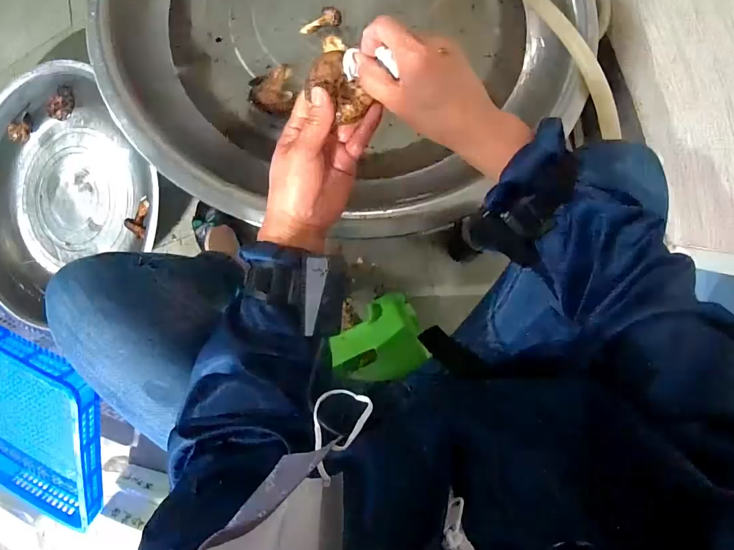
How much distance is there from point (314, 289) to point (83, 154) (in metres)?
0.724

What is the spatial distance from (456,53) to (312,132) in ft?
0.453

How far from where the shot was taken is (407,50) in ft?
0.921

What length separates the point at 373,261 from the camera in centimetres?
83.6

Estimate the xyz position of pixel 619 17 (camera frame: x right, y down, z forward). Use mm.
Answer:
(575, -526, 647)

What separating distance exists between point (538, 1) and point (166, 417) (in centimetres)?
72.2

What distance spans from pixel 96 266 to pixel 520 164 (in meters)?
0.384

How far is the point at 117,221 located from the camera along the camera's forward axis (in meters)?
0.737

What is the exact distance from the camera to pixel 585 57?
45.8cm

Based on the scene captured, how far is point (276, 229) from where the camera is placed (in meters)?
0.353

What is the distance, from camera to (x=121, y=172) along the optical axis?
2.394 feet

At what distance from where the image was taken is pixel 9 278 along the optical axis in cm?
66.8

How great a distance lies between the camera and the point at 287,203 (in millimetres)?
349

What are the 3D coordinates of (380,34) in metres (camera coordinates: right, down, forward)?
(0.014, -0.189, 0.289)

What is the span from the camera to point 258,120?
1.941ft

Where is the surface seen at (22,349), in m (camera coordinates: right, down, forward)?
(-0.660, 0.180, 0.595)
